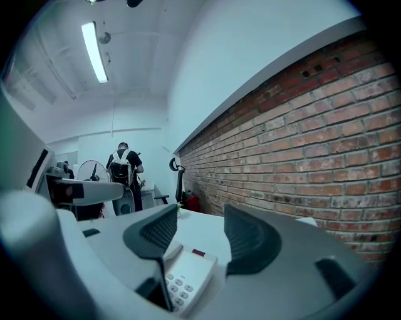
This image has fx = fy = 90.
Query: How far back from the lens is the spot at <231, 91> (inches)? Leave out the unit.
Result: 18
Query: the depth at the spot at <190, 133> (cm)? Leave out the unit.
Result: 108
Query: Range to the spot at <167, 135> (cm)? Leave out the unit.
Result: 229
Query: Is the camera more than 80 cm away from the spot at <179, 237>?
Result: no
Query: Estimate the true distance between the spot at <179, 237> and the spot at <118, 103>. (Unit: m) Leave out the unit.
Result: 3.08
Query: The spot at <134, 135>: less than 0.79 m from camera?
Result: no
